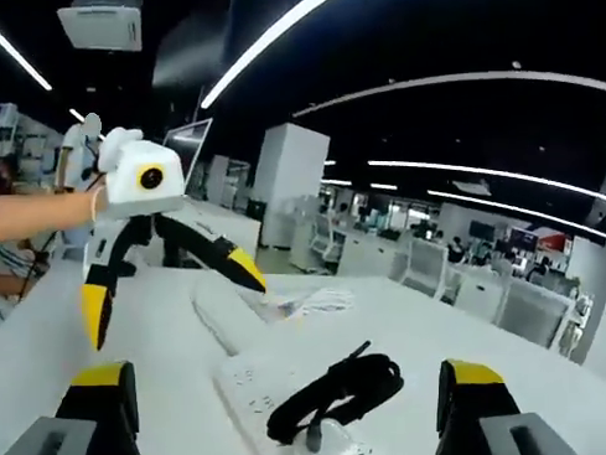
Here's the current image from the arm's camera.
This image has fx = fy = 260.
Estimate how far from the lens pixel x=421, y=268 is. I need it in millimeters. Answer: Roughly 2293 mm
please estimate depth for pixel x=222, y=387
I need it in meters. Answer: Roughly 0.238 m
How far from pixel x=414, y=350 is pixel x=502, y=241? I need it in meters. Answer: Roughly 4.928 m
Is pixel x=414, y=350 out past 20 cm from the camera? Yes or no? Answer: Yes
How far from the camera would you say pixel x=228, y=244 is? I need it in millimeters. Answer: Roughly 262 mm
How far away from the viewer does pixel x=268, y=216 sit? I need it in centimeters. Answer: Roughly 475.8 cm
